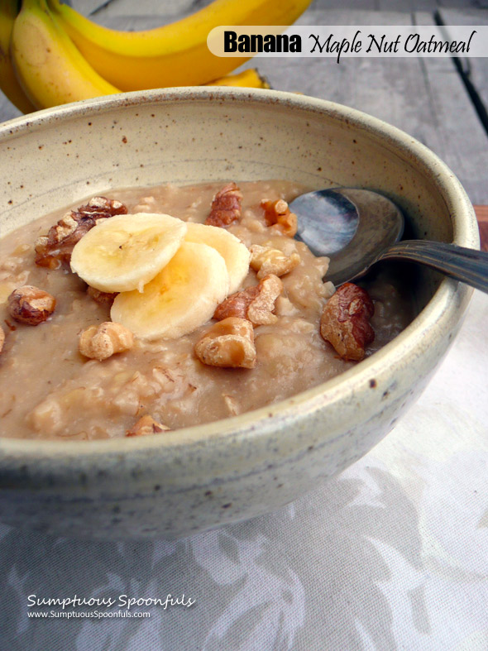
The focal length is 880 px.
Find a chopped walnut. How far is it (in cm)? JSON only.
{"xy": [74, 231], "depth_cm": 28.4}
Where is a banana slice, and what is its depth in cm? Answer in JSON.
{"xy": [176, 295], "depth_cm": 25.5}
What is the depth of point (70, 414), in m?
0.229
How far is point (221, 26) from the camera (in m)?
0.384
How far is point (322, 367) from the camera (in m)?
0.240
